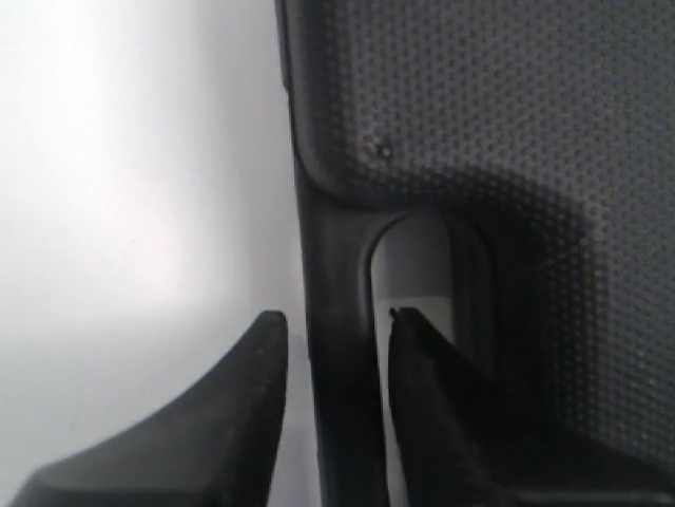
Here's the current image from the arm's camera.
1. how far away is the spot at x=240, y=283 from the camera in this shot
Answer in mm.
136 mm
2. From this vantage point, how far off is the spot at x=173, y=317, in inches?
5.3 in
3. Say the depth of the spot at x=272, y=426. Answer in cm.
9.5 cm
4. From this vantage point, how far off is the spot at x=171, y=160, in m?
0.132 m
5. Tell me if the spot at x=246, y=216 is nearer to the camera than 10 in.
yep
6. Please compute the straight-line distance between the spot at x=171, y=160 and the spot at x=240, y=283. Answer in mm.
36 mm
